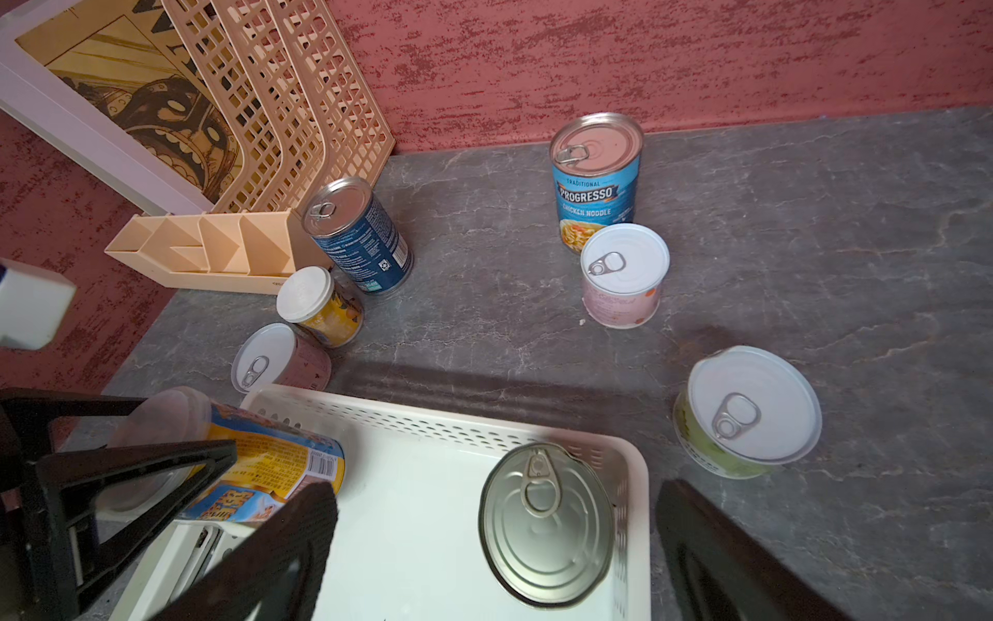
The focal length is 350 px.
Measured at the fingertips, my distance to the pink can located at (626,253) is 0.27 m.
